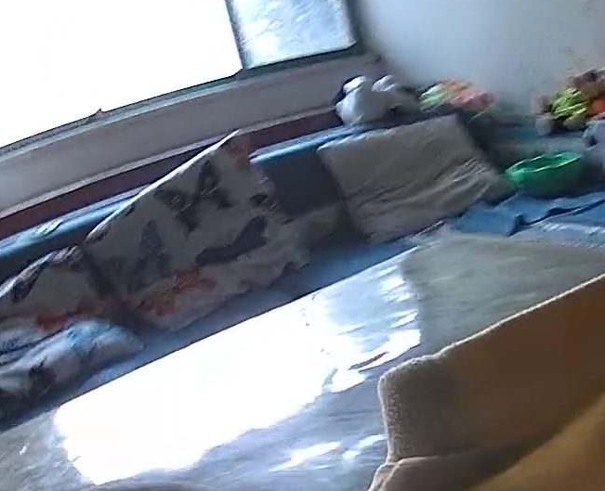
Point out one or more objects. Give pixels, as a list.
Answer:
- bright window [121, 10]

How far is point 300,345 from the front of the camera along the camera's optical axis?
1.988ft

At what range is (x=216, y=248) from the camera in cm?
211.7

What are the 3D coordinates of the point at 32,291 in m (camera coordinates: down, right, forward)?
(0.108, -0.779, 1.894)

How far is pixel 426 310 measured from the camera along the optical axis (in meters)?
0.61

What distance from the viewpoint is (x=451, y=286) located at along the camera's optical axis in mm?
662

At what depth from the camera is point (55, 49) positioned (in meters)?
2.81

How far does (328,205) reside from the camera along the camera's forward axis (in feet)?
7.99

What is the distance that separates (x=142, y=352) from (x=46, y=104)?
1.53 meters

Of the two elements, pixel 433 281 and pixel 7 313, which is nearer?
pixel 433 281

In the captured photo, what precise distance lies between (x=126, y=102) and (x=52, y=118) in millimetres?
340

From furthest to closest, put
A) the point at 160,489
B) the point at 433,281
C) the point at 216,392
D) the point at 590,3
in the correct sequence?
the point at 590,3 > the point at 433,281 > the point at 216,392 > the point at 160,489

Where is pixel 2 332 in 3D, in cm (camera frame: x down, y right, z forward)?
(21.1, -84.3, 180.0)

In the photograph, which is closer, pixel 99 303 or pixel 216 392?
pixel 216 392

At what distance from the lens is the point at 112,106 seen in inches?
116.43

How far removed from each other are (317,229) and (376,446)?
199.8 cm

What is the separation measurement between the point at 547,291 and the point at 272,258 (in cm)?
161.5

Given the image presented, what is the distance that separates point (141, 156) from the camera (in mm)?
2877
